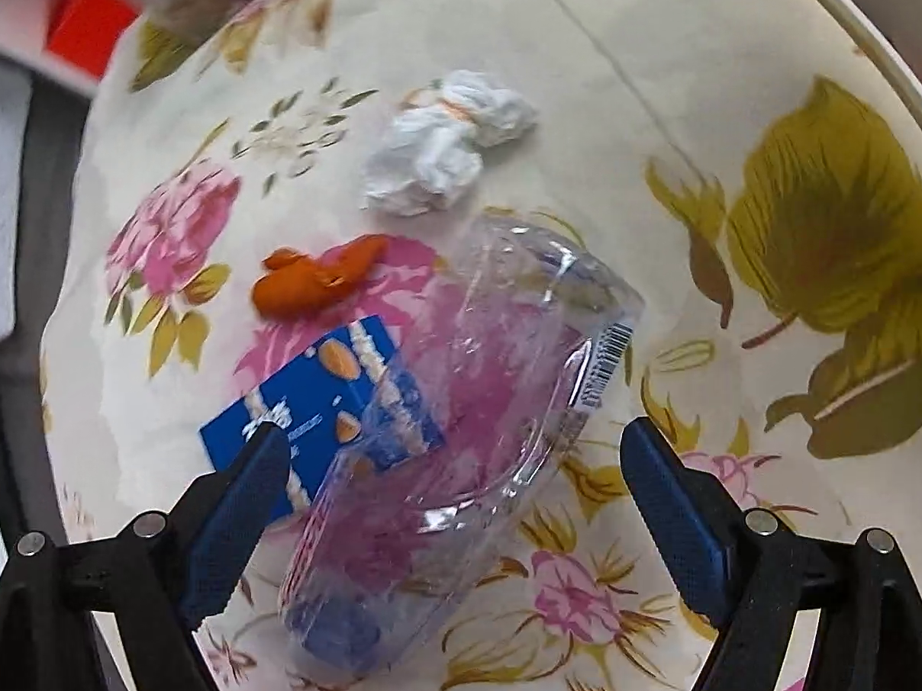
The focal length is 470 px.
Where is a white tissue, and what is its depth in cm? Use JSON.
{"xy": [424, 165], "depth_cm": 14.9}
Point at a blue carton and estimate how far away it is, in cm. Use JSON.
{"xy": [318, 396], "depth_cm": 16.8}
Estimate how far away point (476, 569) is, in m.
0.153
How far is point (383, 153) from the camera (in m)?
0.153
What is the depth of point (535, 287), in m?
0.163
